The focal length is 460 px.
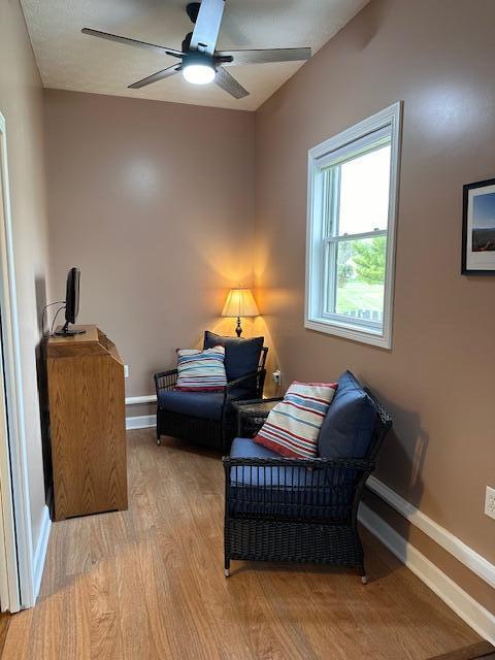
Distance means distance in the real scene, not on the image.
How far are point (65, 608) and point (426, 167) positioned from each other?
100.0 inches

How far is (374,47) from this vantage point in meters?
2.43

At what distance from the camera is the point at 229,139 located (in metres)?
4.16

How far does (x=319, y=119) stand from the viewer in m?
3.05

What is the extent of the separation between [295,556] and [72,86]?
145 inches

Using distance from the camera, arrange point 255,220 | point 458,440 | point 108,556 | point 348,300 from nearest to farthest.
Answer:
point 458,440 → point 108,556 → point 348,300 → point 255,220

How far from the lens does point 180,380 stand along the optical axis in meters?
3.70

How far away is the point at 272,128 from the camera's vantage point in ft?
12.5

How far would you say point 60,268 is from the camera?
150 inches

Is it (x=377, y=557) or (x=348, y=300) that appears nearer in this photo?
(x=377, y=557)

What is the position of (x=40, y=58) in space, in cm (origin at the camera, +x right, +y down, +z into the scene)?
(-141, -185, 310)

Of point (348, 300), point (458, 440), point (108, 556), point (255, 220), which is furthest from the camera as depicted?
point (255, 220)

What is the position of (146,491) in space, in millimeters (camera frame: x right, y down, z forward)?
(-660, 1060, 2990)

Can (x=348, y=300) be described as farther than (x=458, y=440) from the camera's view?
Yes

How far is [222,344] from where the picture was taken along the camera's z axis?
3.94 meters

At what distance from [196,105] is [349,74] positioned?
5.77ft

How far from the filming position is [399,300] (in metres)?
2.31

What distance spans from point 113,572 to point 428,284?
80.0 inches

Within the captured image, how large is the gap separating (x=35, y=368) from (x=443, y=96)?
7.91 ft

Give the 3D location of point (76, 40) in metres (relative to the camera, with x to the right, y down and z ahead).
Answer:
(-1.08, -1.83, 2.88)

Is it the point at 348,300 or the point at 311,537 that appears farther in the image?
the point at 348,300

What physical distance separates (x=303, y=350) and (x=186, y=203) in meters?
1.77

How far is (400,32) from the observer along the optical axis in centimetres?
223
